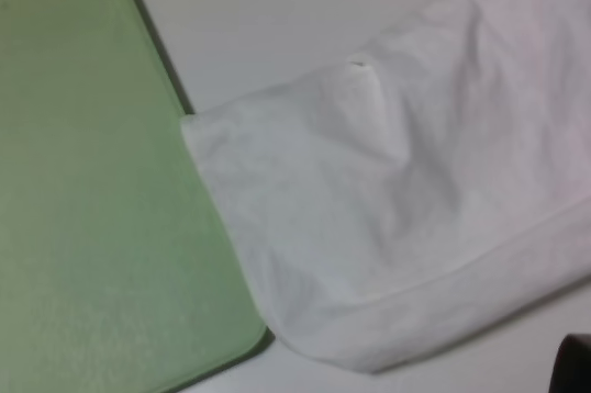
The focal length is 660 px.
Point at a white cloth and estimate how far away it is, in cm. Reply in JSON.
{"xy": [399, 190], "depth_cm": 45.4}
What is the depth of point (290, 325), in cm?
44.6
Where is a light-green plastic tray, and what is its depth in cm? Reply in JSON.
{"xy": [59, 249], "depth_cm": 48.2}
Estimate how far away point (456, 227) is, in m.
0.44
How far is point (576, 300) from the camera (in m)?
0.42
